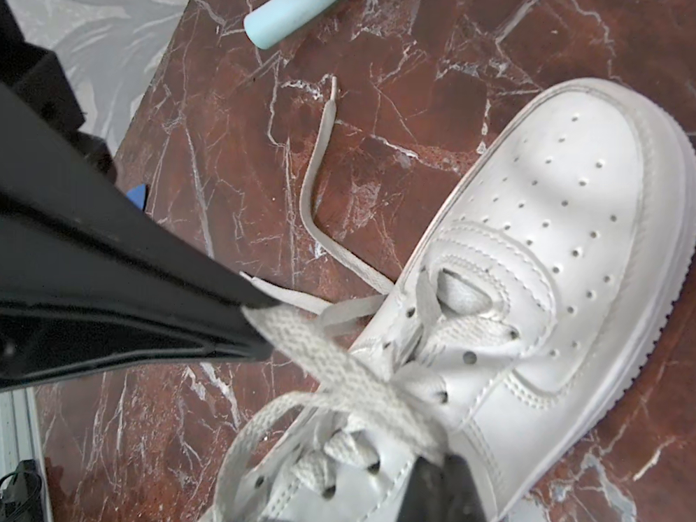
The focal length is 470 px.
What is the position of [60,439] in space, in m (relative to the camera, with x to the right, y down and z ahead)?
(-0.260, 0.152, 0.521)

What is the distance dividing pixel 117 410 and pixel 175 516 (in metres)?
0.126

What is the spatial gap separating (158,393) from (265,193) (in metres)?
0.169

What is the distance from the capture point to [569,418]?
14.3 centimetres

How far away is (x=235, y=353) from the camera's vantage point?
0.411 ft

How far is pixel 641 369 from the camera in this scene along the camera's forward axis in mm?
161

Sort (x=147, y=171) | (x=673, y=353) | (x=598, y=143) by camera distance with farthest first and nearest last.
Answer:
(x=147, y=171) → (x=673, y=353) → (x=598, y=143)

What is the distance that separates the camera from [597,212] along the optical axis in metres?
0.127

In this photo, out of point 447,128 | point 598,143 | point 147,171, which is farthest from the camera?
point 147,171

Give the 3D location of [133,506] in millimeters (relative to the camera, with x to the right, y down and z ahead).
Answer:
(-149, 164, 401)

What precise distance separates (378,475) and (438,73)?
7.76 inches

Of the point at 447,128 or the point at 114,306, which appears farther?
the point at 447,128

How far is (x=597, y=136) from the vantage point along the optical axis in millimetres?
133

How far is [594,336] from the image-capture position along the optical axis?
0.423 ft

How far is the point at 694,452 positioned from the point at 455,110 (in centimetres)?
17.5

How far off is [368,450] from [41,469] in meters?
0.510

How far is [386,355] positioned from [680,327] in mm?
105

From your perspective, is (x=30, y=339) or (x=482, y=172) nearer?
(x=30, y=339)

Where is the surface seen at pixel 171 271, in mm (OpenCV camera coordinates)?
(-37, 1, 113)

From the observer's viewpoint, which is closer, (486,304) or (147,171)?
(486,304)

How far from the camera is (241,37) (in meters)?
0.430

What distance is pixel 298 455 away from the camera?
14.8 cm

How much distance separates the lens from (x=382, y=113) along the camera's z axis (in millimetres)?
282
